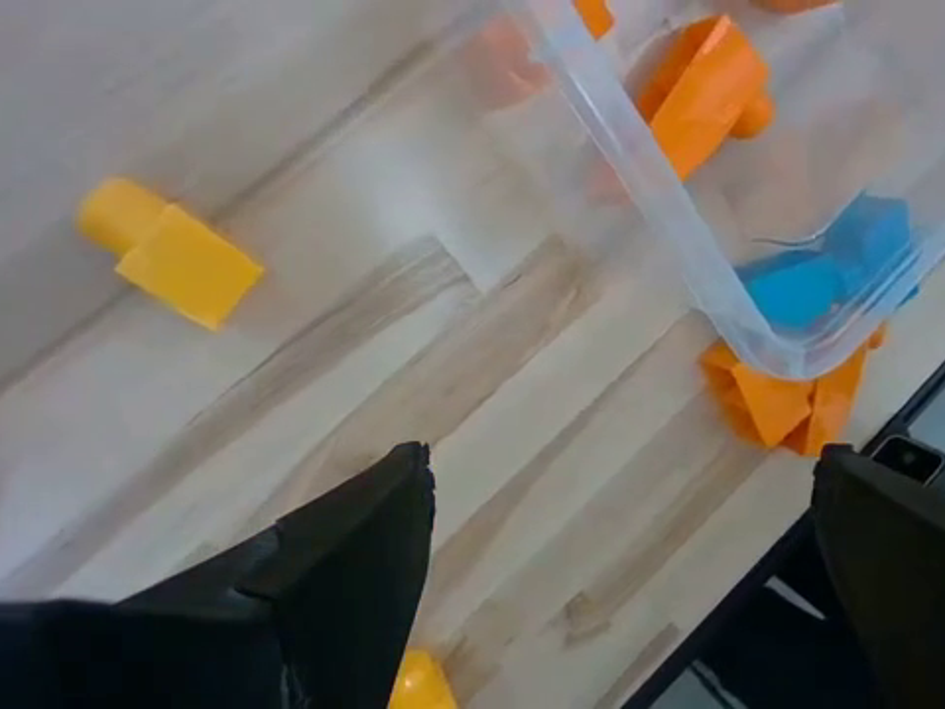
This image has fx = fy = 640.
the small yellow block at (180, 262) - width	1.2 in
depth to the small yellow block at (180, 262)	9.0 in
